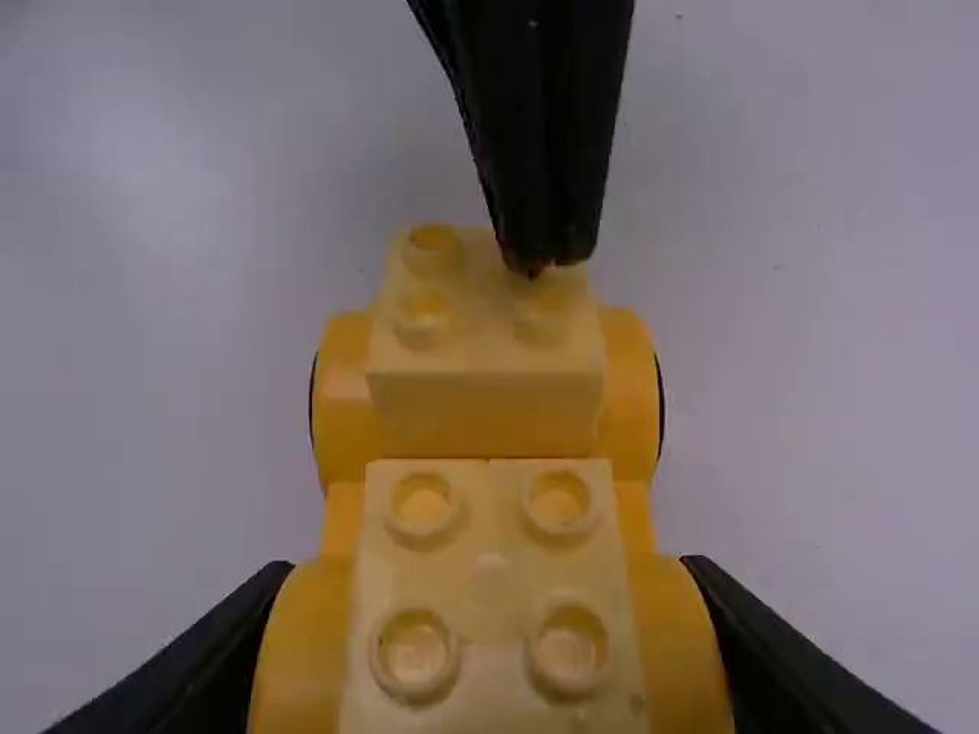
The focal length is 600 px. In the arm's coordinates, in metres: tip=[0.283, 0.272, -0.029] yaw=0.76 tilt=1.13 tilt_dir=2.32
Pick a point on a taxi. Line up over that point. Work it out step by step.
Taxi: pixel (490, 528)
Where the gripper would land: (495, 594)
Offset right in the image ~ -0.001 m
Offset up in the image ~ -0.001 m
Image right, in the arm's axes = (cos(yaw), sin(yaw)) = (cos(0.76), sin(0.76)) = (0.725, 0.689)
Image up, in the arm's axes = (-sin(yaw), cos(yaw)) = (-0.689, 0.725)
Move = offset right * image right + offset up * image up = -0.001 * (0.725, 0.689) + (-0.001) * (-0.689, 0.725) = (0.000, -0.001) m
Target = tip + move = (0.283, 0.272) + (0.000, -0.001) = (0.283, 0.271) m
Distance to move = sqrt(0.000**2 + (-0.001)**2) = 0.001 m
Already lined up (within 0.02 m)? 0.001 < 0.02, so yes
